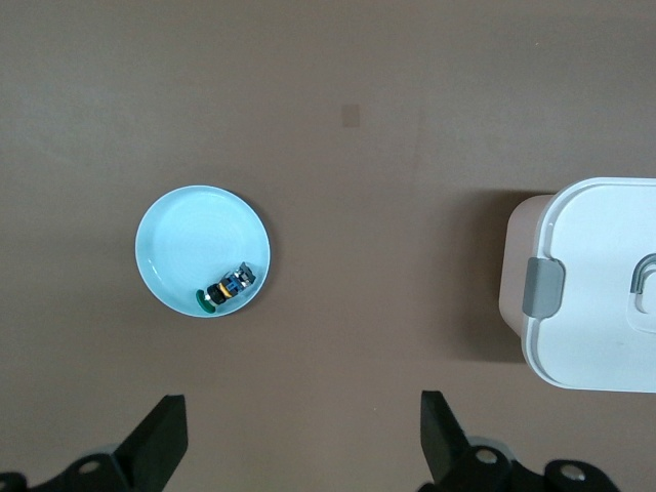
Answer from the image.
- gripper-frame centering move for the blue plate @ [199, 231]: 17.6 centimeters left; 5.5 centimeters up
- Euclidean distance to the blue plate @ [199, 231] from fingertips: 44.0 centimeters
